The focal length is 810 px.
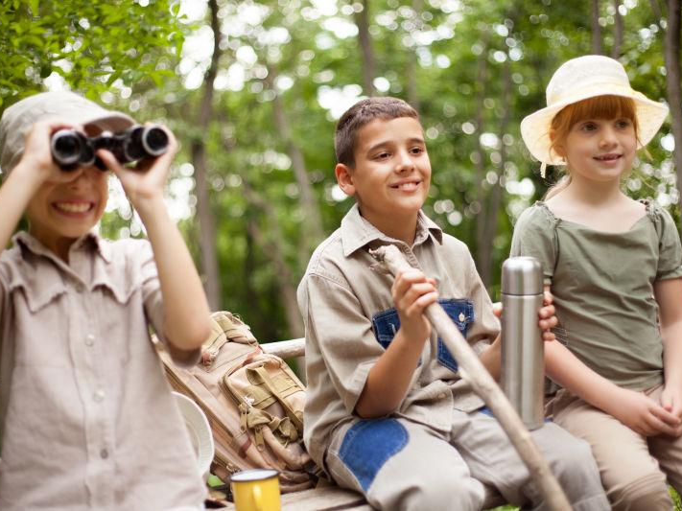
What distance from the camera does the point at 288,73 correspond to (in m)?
19.6

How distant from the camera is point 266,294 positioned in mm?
26468

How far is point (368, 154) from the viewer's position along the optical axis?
2866 mm

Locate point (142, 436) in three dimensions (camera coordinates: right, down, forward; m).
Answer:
(-0.53, 0.48, 2.15)

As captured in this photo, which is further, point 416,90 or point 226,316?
point 416,90

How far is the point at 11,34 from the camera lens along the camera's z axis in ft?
13.1

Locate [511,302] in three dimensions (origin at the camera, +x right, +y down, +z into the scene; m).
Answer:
(0.50, 0.14, 2.36)

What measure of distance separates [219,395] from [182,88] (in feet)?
37.7

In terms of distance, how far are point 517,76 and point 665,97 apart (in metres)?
10.6

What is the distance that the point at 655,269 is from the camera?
3050mm

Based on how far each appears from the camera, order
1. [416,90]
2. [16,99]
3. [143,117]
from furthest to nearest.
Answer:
[416,90], [143,117], [16,99]

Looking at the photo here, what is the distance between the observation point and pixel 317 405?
9.22 ft

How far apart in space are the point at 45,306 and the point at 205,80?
11.2 m

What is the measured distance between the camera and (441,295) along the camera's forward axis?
289cm

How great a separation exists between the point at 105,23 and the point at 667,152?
16.2 ft

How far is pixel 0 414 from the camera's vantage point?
220 cm

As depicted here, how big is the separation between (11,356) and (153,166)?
626 mm

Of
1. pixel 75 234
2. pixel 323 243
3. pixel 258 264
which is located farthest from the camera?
pixel 258 264

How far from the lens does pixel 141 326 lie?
2.24 metres

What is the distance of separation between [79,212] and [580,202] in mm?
1871

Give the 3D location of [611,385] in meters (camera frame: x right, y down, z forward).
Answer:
(0.97, 0.47, 2.87)

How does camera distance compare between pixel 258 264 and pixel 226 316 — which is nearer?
pixel 226 316

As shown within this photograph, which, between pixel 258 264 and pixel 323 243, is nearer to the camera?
pixel 323 243
